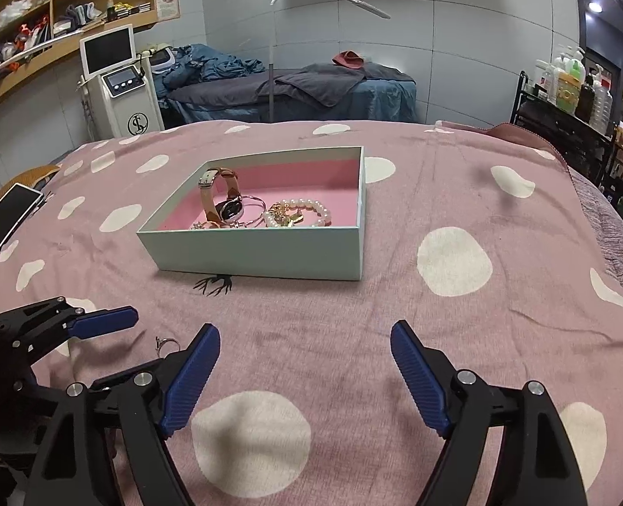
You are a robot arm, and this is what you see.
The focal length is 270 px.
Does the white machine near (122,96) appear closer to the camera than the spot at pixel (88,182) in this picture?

no

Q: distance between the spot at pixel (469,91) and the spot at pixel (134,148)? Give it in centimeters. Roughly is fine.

Roughly 137 cm.

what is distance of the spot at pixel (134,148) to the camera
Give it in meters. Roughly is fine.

Looks like 0.50 m.

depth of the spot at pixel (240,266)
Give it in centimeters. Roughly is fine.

That's 21 cm.

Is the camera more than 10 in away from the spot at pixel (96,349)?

no

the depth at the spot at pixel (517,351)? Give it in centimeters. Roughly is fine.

Looks like 12 cm.

